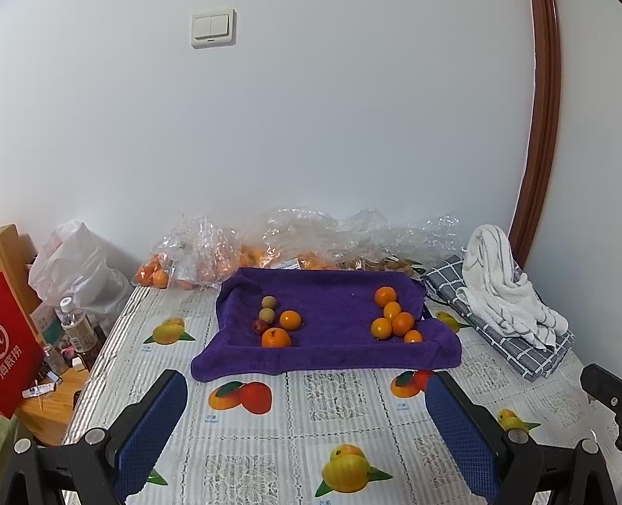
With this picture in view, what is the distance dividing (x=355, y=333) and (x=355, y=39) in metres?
0.571

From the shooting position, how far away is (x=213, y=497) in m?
0.212

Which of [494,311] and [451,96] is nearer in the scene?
[494,311]

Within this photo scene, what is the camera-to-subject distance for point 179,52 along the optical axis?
18.38 inches

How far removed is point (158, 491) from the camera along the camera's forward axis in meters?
0.205

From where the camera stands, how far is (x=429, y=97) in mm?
554

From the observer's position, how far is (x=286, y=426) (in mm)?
306

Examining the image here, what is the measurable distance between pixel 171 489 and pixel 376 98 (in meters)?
0.721

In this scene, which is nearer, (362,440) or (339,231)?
(362,440)

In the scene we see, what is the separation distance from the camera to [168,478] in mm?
222

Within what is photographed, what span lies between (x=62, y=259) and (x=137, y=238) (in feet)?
0.698

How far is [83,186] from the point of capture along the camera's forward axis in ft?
1.829

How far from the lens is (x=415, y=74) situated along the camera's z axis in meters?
0.529

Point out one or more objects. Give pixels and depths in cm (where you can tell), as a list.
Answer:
- small dark red fruit (259,326): 43.6 cm
- grey checked cloth (527,357): 37.4 cm
- purple towel (336,346)

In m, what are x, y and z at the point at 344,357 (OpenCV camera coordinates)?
(0.046, 0.143, 0.388)

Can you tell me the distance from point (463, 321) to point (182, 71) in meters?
0.748

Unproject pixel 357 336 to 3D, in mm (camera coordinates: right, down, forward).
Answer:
(75, 131, 451)

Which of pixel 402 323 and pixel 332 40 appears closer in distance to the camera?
pixel 402 323
